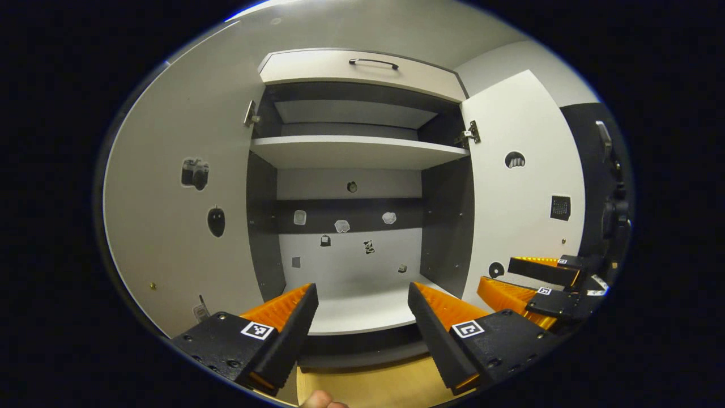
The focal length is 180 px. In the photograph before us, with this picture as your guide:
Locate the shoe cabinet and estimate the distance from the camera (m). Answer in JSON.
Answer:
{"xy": [357, 226], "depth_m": 0.501}

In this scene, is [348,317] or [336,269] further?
[336,269]

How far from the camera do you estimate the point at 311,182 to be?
0.479 m

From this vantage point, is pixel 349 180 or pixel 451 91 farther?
pixel 349 180

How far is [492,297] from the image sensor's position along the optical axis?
10.0cm

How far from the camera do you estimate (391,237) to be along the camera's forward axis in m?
0.515

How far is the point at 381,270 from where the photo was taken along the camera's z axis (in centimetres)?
50.6

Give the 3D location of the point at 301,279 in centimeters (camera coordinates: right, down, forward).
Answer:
(-17.6, 23.7, 47.0)

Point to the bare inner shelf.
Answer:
(357, 150)

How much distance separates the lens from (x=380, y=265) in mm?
506

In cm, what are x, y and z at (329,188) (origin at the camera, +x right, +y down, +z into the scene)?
(-8.9, -5.9, 48.7)

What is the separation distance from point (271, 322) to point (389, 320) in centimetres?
34.1

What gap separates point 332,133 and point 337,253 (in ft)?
1.280

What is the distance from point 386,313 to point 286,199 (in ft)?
1.376

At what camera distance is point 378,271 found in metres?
0.504

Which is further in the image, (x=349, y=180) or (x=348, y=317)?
(x=349, y=180)

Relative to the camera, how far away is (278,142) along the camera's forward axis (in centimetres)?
26.3

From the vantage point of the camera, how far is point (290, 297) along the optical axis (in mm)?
116

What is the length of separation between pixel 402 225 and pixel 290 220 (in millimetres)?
319
